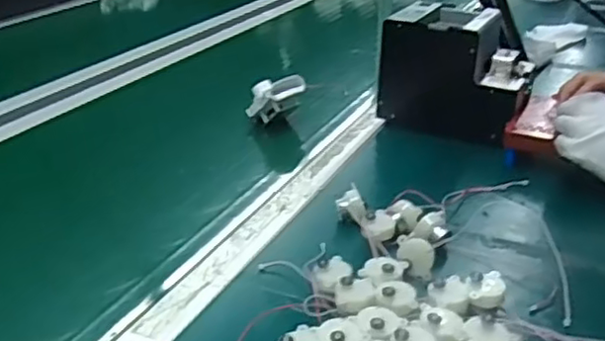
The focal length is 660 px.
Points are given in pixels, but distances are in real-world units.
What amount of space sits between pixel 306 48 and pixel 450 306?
247.8cm

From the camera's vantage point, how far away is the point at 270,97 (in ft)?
2.846

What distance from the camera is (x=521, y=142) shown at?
30.73 inches

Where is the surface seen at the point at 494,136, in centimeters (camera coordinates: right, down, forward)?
(23.6, -4.1, 82.1)

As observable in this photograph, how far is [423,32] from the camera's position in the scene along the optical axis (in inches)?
32.59

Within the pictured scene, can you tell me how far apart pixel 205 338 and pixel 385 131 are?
457 mm

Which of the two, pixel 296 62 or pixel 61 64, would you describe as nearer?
pixel 61 64

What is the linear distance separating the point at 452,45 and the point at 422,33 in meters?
0.040

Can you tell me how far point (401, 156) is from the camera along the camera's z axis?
88.1 centimetres

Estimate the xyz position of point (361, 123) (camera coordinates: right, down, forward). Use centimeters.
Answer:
(8.0, -6.5, 90.6)

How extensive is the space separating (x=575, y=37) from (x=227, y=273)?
921 mm

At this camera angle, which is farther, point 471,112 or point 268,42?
point 268,42

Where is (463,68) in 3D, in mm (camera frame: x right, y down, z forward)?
(197, -125, 818)

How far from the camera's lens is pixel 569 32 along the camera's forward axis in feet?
4.062

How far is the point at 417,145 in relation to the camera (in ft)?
2.871

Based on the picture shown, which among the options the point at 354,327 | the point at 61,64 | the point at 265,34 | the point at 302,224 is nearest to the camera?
the point at 354,327

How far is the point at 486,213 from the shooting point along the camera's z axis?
0.674 meters

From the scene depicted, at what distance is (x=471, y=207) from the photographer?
687 mm

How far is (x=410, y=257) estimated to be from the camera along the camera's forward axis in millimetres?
588

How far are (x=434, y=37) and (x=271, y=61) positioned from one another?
2091 millimetres

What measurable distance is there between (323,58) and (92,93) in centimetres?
190.5

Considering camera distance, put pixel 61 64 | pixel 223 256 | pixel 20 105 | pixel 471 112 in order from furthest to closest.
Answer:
pixel 61 64
pixel 20 105
pixel 471 112
pixel 223 256

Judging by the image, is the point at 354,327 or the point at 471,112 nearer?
the point at 354,327
